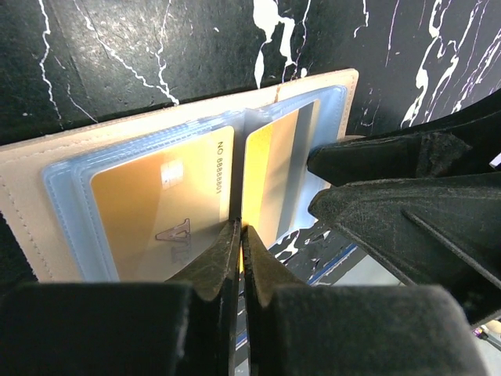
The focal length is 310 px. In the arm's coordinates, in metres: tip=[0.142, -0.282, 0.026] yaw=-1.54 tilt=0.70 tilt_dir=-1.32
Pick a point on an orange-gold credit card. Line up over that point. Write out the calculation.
Orange-gold credit card: at (162, 201)
Going straight down, the gripper lands at: (226, 215)
Offset right in the picture ≈ -0.034 m
Offset up in the picture ≈ 0.038 m
Picture right, in the arm's axes = (cos(yaw), sin(yaw)) = (cos(-1.54), sin(-1.54)) = (0.031, -1.000)
Picture up, in the arm's axes = (-sin(yaw), cos(yaw)) = (1.000, 0.031)
Move = offset right × picture right + offset up × picture up = -0.034 × (0.031, -1.000) + 0.038 × (1.000, 0.031) = (0.037, 0.035) m
Goal = tip + move = (0.142, -0.282) + (0.037, 0.035) = (0.179, -0.247) m
Length of the move = √(0.037² + 0.035²) = 0.051 m
Lined up to begin with (within 0.02 m)? 0.051 ≥ 0.02, so no
